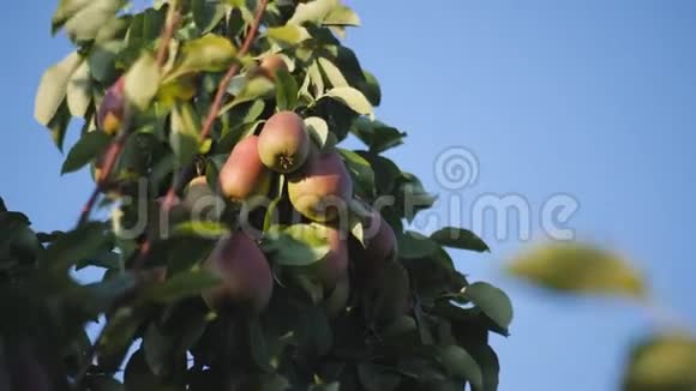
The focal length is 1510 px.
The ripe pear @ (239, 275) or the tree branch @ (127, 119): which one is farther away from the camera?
That's the ripe pear.

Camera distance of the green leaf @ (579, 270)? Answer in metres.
0.77 m from the camera.

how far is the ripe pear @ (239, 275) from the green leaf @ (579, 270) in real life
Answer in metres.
My estimate is 1.01 m.

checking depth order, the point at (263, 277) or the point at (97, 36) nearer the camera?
The closer one is the point at (263, 277).

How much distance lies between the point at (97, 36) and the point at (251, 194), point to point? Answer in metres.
I'd say 0.49 m.

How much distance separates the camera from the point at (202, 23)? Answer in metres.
2.24 m, roughly.

